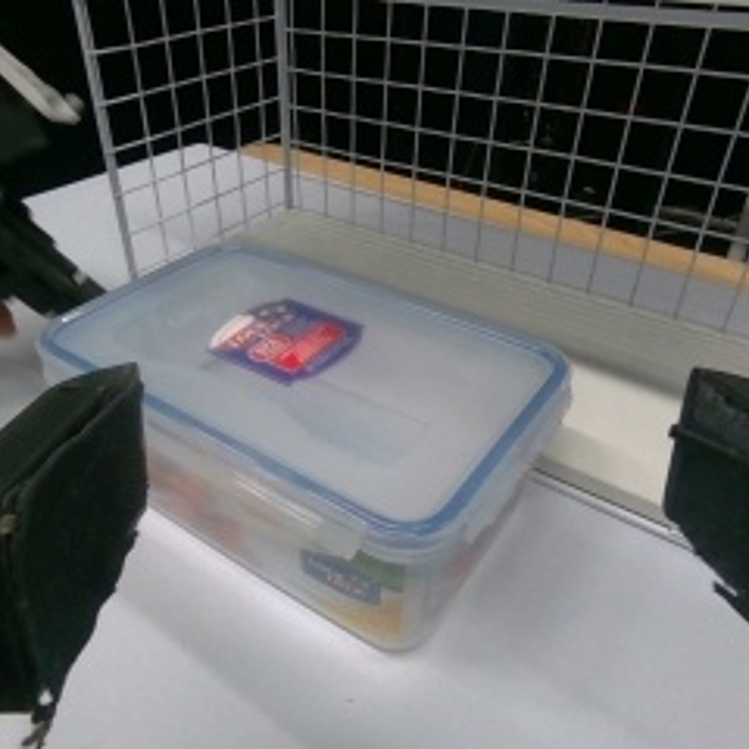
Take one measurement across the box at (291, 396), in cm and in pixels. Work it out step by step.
Physical size ≈ 12.9 cm
Edges: (204, 542), (360, 282)
Size in pixels = √((360 - 204)² + (542 - 282)²) = 303 px
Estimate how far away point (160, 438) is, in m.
0.240
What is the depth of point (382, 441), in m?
0.221
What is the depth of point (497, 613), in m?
0.247
